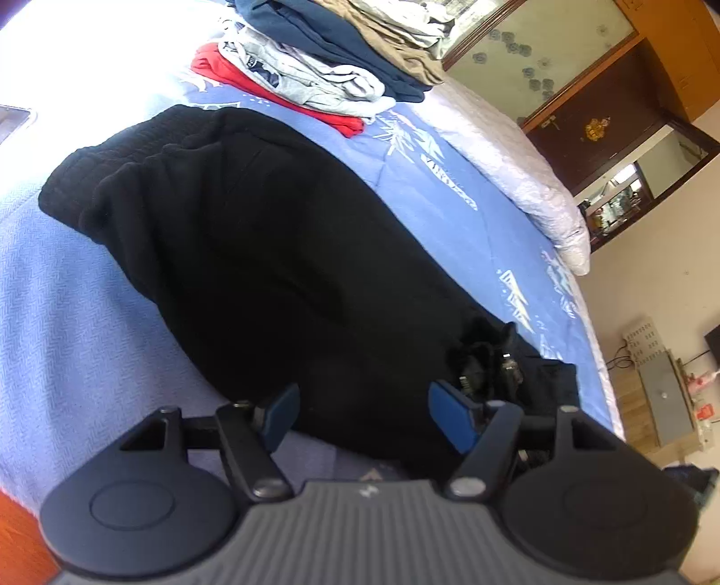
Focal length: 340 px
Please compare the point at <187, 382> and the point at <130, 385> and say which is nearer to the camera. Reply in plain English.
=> Of the point at <187, 382> and the point at <130, 385>, the one in front from the camera's view is the point at <130, 385>.
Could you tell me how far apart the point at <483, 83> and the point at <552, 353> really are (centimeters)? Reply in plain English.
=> The 3D distance between the point at <483, 83> and the point at <552, 353> comes to 199.8 cm.
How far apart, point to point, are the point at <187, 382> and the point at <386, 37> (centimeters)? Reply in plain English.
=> Taking depth into account, the point at <187, 382> and the point at <386, 37> are 43.8 cm apart.
